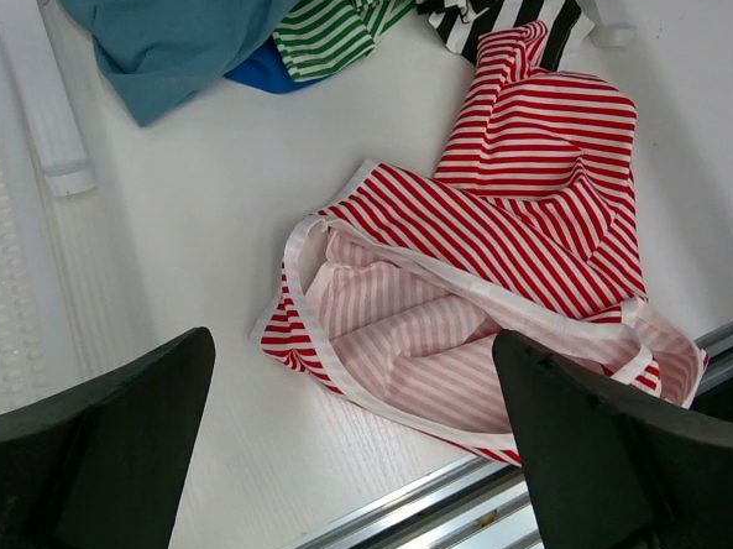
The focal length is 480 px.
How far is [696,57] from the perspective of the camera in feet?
1.668

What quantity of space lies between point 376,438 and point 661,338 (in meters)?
0.232

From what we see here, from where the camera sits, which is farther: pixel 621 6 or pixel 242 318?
pixel 621 6

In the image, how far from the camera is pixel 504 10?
46.3 centimetres

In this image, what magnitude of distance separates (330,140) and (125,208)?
0.168 m

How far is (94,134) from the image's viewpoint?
36.0cm

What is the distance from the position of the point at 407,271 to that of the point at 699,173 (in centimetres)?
33.4

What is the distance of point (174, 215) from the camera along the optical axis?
1.188 ft

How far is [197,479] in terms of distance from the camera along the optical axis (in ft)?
1.092

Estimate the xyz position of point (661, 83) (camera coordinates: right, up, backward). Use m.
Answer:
(0.302, 0.195, -0.491)

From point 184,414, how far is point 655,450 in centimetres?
10.5

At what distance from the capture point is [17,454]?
0.208 ft

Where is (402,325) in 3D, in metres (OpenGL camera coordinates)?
(0.028, -0.040, -0.372)

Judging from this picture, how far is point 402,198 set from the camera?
38.2cm

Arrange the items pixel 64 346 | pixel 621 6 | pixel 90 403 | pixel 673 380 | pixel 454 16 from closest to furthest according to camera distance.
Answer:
pixel 90 403, pixel 64 346, pixel 673 380, pixel 454 16, pixel 621 6

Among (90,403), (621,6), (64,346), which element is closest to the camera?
(90,403)

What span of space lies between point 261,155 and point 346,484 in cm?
26.2

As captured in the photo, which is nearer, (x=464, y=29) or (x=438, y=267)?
(x=438, y=267)

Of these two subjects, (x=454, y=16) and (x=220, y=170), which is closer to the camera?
(x=220, y=170)

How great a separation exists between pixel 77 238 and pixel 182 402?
0.923 feet

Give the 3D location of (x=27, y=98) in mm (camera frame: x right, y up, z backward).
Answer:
(-237, 123, -334)

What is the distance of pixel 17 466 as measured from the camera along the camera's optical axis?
0.064 meters

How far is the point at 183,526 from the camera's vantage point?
0.326 m
